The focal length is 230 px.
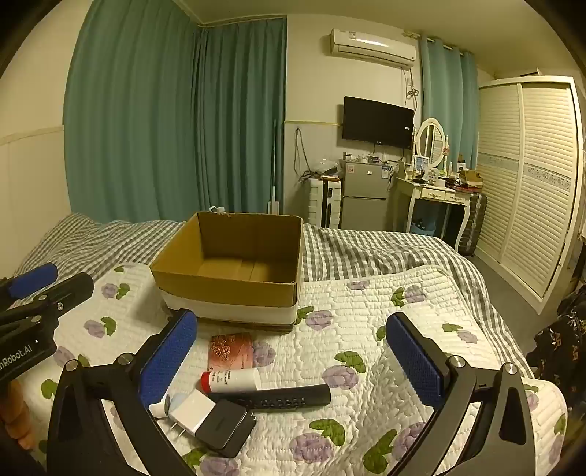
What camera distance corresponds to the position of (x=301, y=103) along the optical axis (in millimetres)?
1853

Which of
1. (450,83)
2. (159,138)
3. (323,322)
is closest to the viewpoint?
(323,322)

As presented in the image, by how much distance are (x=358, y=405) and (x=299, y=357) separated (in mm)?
111

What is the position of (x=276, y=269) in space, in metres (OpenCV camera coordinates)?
(-0.033, 0.047, 0.456)

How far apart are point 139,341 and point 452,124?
277.4cm

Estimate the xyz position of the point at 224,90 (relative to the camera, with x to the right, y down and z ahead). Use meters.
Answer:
(-0.687, -1.567, 1.810)

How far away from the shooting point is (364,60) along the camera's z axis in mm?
1595

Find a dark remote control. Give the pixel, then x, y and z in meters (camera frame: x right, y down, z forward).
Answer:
(271,399), at (-0.025, 0.182, 0.222)

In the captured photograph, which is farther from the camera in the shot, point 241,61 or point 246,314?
point 241,61

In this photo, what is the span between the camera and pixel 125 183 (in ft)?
3.615

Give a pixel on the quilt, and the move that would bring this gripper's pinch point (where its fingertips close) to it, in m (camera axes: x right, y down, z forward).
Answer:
[366,311], offset (0.128, 0.077, 0.238)

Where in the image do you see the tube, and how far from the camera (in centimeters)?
(231, 380), 23.7 centimeters

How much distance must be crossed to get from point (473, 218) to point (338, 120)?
5.421ft

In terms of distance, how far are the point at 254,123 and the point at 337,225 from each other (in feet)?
4.197

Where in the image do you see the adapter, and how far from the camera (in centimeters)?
[192,408], 18.9 centimeters

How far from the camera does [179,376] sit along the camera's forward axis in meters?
0.251

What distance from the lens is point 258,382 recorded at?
246 mm

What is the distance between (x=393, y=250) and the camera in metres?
0.524

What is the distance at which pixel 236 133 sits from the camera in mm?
2005

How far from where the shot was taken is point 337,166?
5.775 feet

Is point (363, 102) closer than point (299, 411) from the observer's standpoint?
No
